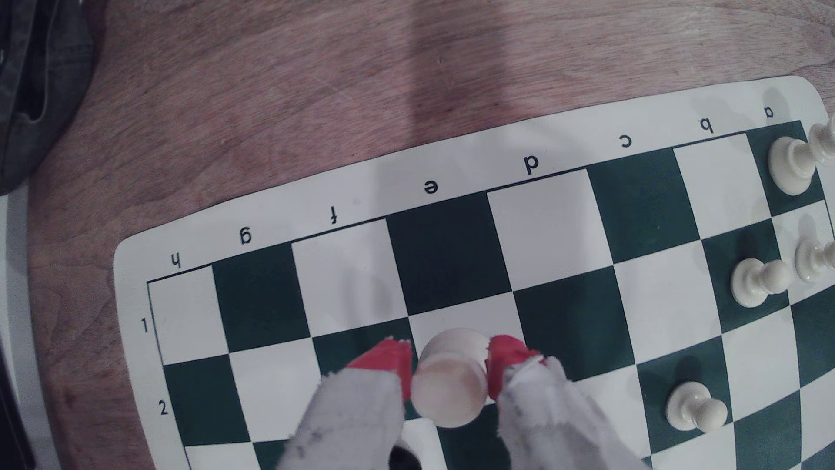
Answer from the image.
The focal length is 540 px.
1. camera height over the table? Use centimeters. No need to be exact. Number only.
19
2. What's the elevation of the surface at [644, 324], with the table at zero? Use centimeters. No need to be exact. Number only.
0
